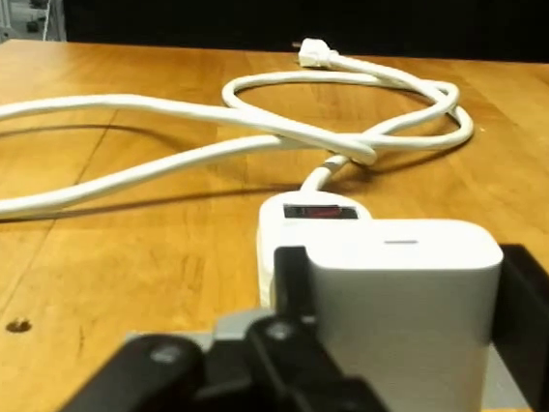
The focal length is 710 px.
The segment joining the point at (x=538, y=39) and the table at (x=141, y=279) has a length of 68.6 cm.
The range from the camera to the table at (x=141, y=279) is 31.6 cm.
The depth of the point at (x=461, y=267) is 14.6 cm.
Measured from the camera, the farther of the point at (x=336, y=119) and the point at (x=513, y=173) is the point at (x=336, y=119).
